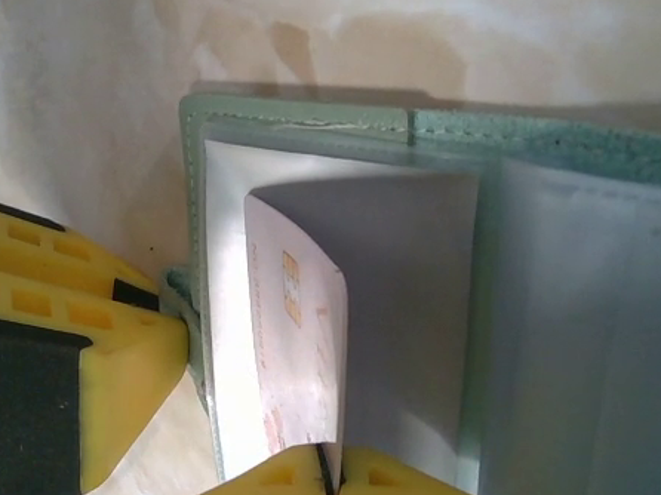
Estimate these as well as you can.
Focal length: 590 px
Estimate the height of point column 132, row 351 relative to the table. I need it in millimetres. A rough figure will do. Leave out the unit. 24
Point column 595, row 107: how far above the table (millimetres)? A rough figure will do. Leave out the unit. 0
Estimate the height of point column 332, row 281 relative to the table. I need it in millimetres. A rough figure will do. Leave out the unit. 16
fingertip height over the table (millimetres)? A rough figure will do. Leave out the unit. 20
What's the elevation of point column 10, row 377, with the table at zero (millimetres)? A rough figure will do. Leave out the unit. 47
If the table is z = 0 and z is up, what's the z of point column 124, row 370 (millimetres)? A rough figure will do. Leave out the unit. 26
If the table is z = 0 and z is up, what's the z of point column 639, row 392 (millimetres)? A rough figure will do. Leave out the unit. 0
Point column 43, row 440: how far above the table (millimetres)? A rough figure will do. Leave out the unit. 43
